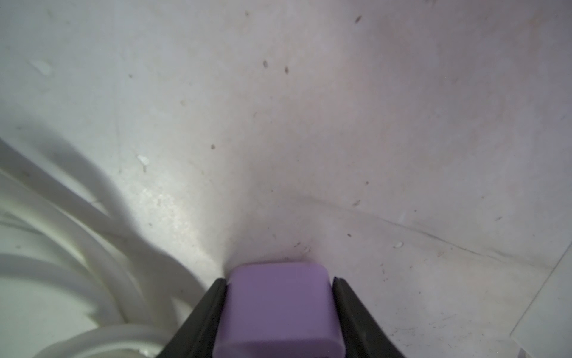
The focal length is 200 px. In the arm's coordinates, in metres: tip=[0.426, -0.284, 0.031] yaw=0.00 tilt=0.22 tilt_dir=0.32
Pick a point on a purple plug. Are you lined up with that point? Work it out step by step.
Purple plug: pixel (278, 313)
Where the gripper would land: (282, 290)
Gap right in the picture: about -0.005 m
Gap up in the picture: about 0.009 m, after correcting for the viewing angle (in raw pixels, the point is below the landing spot)
Picture right, in the arm's axes = (cos(yaw), sin(yaw)) = (cos(0.00), sin(0.00)) = (1.000, 0.000)
Picture up, in the arm's axes = (-sin(yaw), cos(yaw)) = (0.000, 1.000)
Move = gap right * picture right + gap up * picture up = -0.005 * (1.000, 0.000) + 0.009 * (0.000, 1.000) = (-0.005, 0.009) m
Goal = tip + move = (0.426, -0.284) + (-0.005, 0.009) = (0.421, -0.275) m
Length of the move = sqrt((-0.005)^2 + 0.009^2) = 0.010 m
Lined up (within 0.02 m)? 0.010 < 0.02, so yes
